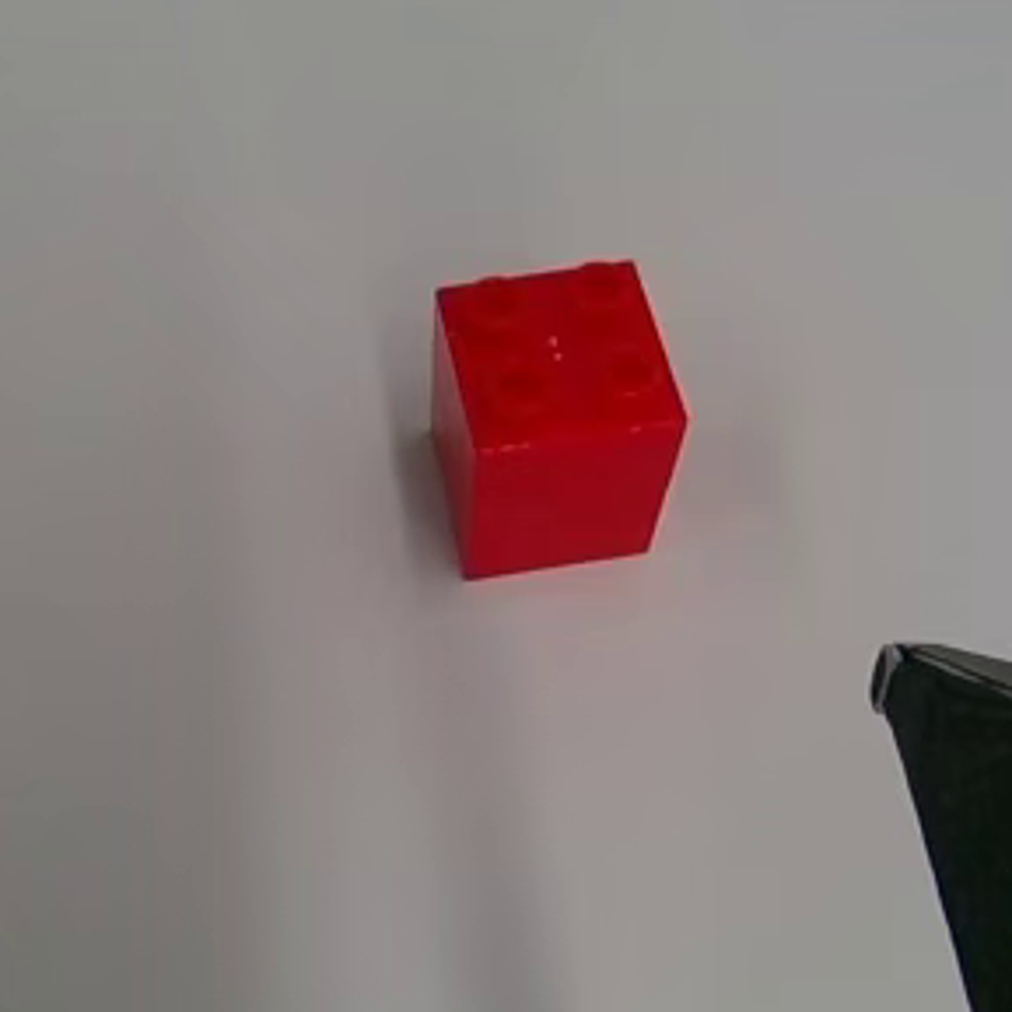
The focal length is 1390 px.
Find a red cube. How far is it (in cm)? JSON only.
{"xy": [562, 418], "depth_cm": 19.2}
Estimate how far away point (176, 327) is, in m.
0.253
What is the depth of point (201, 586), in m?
0.228
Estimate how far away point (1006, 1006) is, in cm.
8.3
